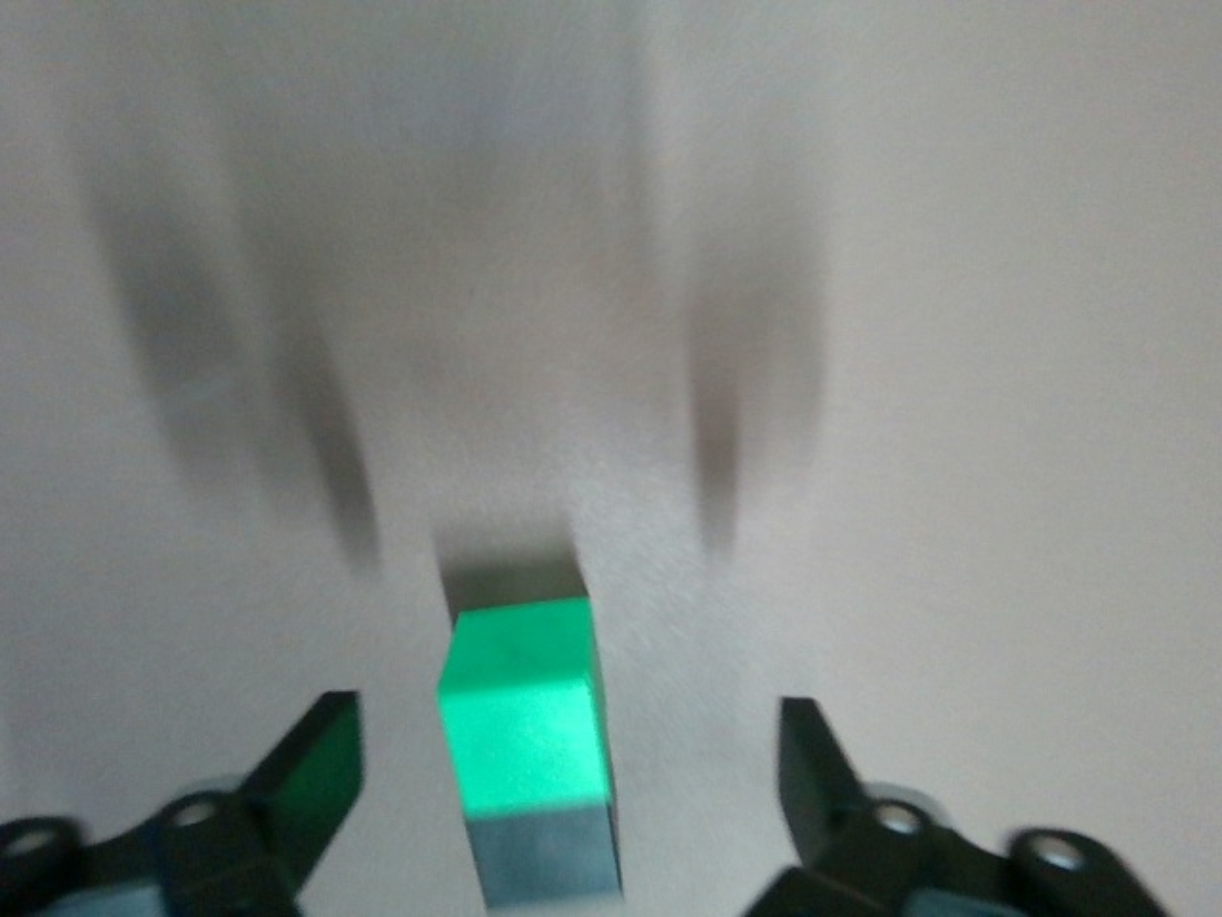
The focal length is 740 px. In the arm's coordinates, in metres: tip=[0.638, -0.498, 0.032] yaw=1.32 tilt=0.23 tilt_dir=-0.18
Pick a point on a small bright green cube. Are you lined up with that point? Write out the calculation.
Small bright green cube: at (522, 726)
Going straight down, the gripper lands at: (570, 744)
Error right in the image ≈ -0.011 m
Error up in the image ≈ 0.006 m
Image right, in the arm's axes = (cos(yaw), sin(yaw)) = (cos(1.32), sin(1.32)) = (0.248, 0.969)
Image up, in the arm's axes = (-sin(yaw), cos(yaw)) = (-0.969, 0.248)
Move = error right * image right + error up * image up = -0.011 * (0.248, 0.969) + 0.006 * (-0.969, 0.248) = (-0.009, -0.009) m
New position = tip + move = (0.638, -0.498) + (-0.009, -0.009) = (0.629, -0.507) m
Distance to move = sqrt((-0.009)^2 + (-0.009)^2) = 0.013 m
Lined up (within 0.02 m)? 0.013 < 0.02, so yes
